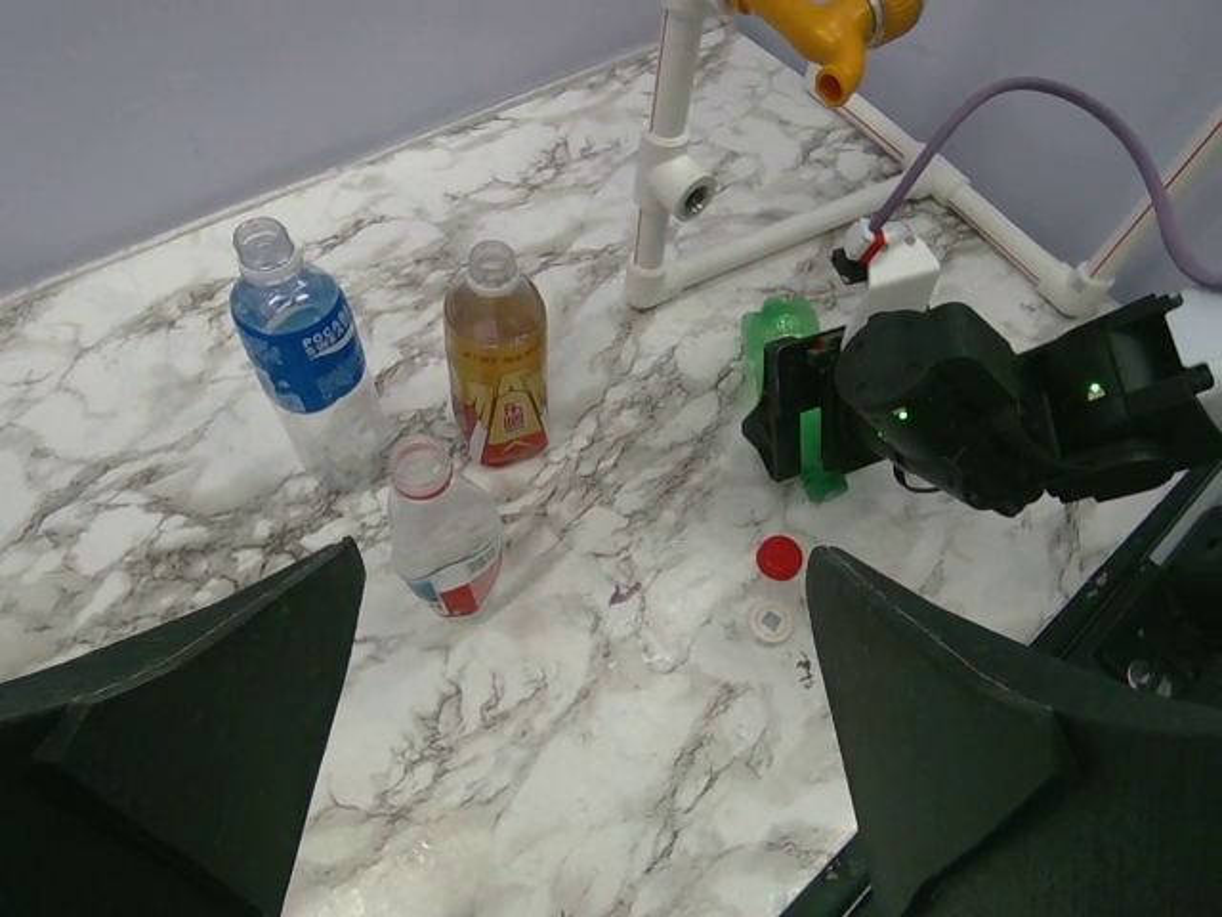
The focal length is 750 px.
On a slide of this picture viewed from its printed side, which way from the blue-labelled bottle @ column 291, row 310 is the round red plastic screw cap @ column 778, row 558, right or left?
right

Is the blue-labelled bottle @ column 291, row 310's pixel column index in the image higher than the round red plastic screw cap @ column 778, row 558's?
no

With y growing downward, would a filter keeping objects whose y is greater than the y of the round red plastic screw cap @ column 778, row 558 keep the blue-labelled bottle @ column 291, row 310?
no

